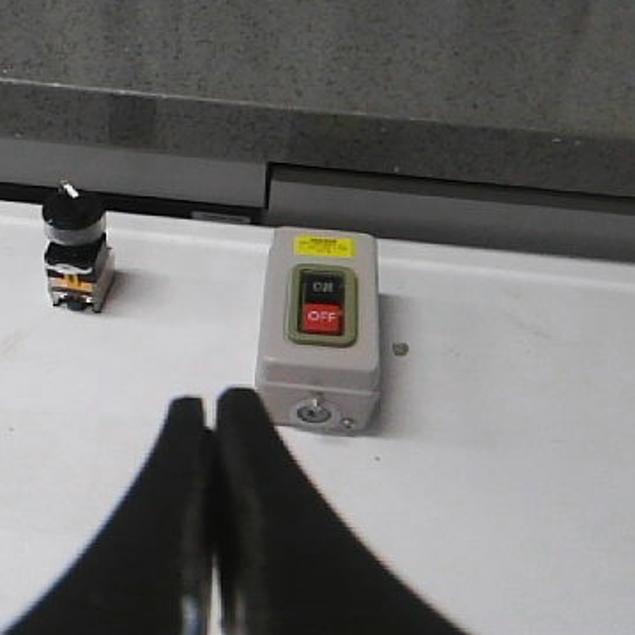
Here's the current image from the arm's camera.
Operator: Judging by the image, how wide do you think the grey control box is? Answer in a sentence.
Robot: It measures about 5.7 cm.
Operator: how long is the thing, the grey control box
Answer in a sentence.
Robot: I make the grey control box about 10.7 cm.
